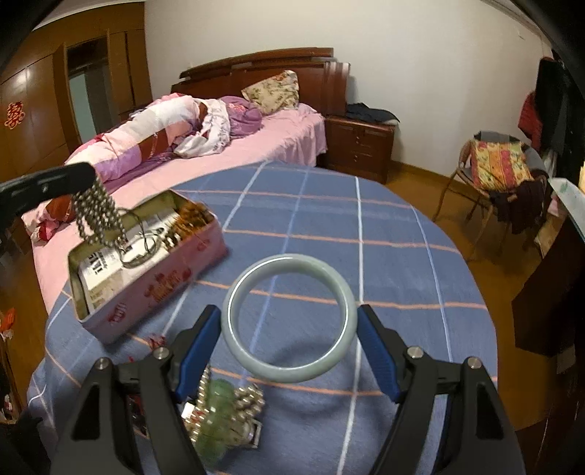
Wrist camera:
**Question:** What distance is the pink tin box from the camera at?
**Answer:** 19.2 centimetres

**Question:** From where this photo was taken, how far away is the blue checked tablecloth seen at 383,255?
**Answer:** 24.4 centimetres

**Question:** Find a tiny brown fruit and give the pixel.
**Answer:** not in the image

**Question:** How much distance lies between the spot at 365,186 and the chair seen at 467,155, point to point?
**Answer:** 120.3 centimetres

